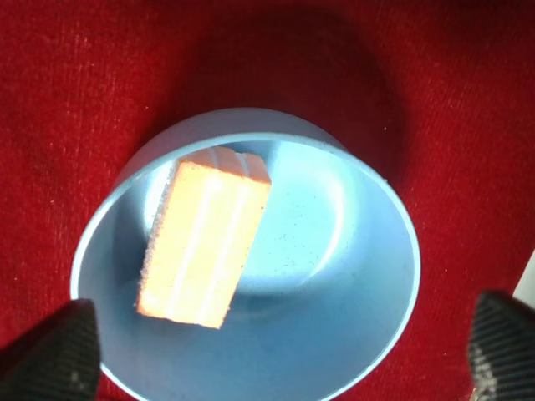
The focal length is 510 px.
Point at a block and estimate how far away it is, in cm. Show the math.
Position in the image: (205, 238)
Edge pixels: (174, 321), (231, 150)
Size in pixels = sqrt((231 - 174)^2 + (321 - 150)^2) = 180 px
Physical size: about 6.9 cm
Depth = focal length * physical size / size in pixels = 510 * 6.9 / 180 = 19.6 cm
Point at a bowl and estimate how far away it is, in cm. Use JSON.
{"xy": [393, 251], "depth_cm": 18.6}
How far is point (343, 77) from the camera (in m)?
0.20
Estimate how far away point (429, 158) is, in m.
0.22
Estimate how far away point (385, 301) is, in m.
0.19
